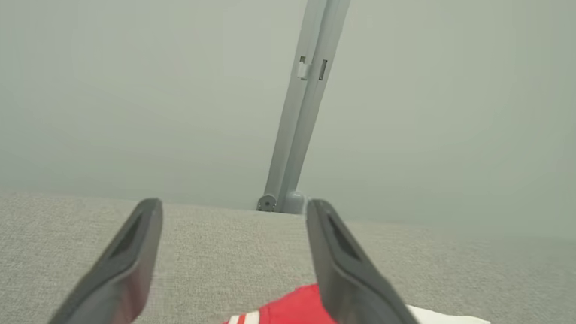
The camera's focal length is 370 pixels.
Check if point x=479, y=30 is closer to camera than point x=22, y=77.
no

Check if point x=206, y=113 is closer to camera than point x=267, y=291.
no

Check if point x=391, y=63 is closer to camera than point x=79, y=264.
no

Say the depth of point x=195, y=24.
0.572 meters

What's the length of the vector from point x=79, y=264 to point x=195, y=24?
0.435 meters

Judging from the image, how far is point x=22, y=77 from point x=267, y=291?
0.530 meters

